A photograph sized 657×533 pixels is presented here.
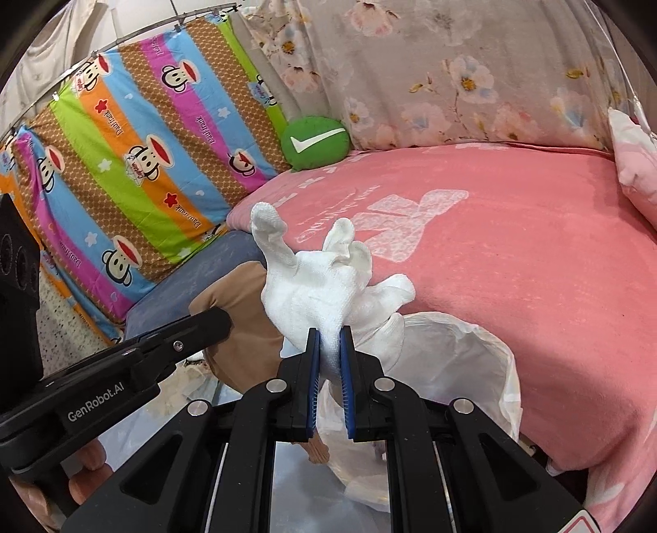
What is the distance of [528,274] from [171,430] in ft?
1.279

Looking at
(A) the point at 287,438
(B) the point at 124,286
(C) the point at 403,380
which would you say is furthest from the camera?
(B) the point at 124,286

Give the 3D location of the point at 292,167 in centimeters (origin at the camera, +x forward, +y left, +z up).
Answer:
(128.1, 20.2, 58.7)

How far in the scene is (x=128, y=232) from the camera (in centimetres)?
83.3

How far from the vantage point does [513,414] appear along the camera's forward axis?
17.8 centimetres

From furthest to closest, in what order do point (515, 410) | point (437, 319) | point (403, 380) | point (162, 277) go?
point (162, 277), point (403, 380), point (437, 319), point (515, 410)

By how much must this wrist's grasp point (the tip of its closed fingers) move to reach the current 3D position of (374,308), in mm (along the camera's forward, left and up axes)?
(5, -22, 19)

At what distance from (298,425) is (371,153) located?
46.34 inches

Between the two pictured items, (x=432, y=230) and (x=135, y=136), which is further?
(x=135, y=136)

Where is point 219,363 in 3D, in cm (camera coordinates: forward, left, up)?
(13.9, 6.8, -5.3)

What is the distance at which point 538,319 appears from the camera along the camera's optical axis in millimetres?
223

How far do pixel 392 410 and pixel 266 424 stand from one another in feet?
0.123

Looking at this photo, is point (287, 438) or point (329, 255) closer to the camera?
point (287, 438)

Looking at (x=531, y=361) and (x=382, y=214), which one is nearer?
(x=531, y=361)

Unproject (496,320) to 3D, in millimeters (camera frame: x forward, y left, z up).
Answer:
(257, -200, -54)

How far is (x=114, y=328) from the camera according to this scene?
88.4 cm

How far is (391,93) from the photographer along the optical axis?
77.3 cm

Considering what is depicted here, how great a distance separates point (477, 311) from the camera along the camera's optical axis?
27.9 cm

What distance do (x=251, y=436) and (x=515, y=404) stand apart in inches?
10.49

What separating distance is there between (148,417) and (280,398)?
537mm

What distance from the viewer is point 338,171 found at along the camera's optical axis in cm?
98.3

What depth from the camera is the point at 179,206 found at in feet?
3.159

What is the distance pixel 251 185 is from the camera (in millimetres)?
1176

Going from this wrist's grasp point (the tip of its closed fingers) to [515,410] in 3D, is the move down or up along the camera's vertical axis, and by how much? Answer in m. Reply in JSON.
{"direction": "down", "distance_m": 0.102}

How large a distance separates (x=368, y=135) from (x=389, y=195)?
0.617 metres

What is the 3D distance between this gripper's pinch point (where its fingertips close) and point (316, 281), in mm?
34

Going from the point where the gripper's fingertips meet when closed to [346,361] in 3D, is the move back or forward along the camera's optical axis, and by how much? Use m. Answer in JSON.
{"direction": "back", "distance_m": 0.035}
